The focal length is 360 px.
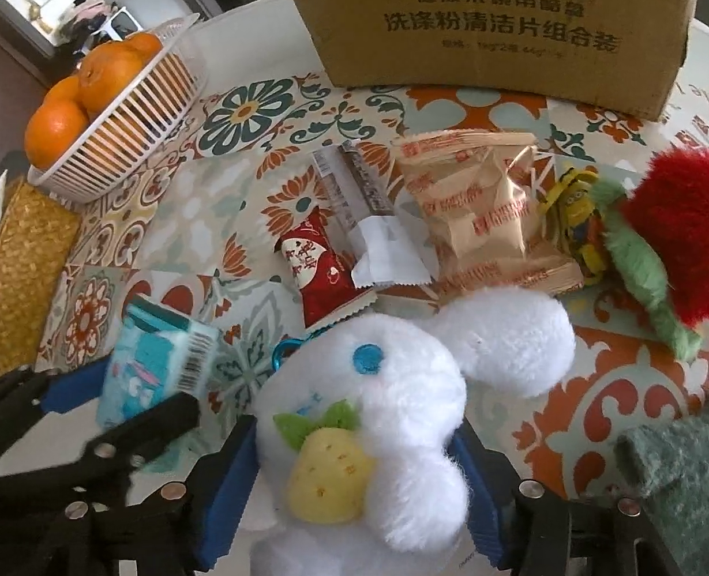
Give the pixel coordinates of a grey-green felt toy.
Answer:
[708,490]

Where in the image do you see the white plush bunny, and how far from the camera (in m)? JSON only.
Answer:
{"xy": [379, 410], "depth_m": 0.084}

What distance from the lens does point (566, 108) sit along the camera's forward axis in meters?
0.178

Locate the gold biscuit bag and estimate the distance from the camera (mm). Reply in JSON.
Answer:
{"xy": [483, 214], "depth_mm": 130}

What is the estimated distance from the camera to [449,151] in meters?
0.144

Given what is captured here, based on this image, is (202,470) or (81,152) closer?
(202,470)

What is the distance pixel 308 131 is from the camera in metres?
0.227

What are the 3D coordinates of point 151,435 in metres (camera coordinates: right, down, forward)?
(-0.075, 0.052, 0.107)

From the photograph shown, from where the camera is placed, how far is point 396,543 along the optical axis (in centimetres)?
6.0

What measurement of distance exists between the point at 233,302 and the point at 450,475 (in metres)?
0.152

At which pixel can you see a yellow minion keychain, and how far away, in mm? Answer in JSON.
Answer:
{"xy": [575, 219], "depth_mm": 133}

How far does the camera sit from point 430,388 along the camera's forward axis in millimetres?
89

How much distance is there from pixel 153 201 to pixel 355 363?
0.251m

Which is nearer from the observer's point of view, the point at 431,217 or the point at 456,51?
the point at 431,217

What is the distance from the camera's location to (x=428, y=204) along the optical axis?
5.78 inches

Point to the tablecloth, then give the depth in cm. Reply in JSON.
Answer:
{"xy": [241, 121], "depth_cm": 26.0}

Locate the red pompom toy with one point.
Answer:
(702,231)

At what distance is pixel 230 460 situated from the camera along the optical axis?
8.3 cm

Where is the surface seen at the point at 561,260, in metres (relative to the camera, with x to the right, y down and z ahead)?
(0.087, -0.014, 0.132)

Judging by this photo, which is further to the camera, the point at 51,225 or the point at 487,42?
the point at 51,225

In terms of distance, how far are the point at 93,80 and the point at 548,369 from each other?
1.189 ft

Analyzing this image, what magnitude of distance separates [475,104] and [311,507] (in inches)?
9.01

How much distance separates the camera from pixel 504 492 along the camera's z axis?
0.067 meters
